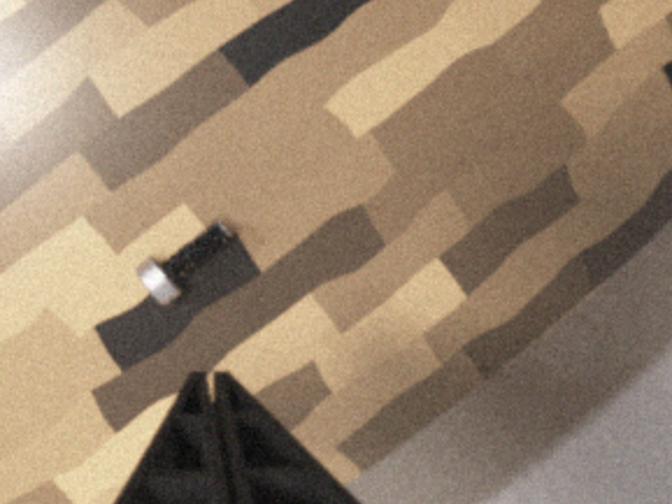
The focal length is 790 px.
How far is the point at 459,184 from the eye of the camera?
10.37 inches

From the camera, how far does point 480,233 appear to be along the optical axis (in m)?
0.268

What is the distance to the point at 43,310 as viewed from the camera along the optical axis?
23.9cm

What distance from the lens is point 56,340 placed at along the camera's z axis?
24.2 centimetres

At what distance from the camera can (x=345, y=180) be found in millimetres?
254

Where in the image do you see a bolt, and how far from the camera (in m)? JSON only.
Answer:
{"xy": [177, 263], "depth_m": 0.236}

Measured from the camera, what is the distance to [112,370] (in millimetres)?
248
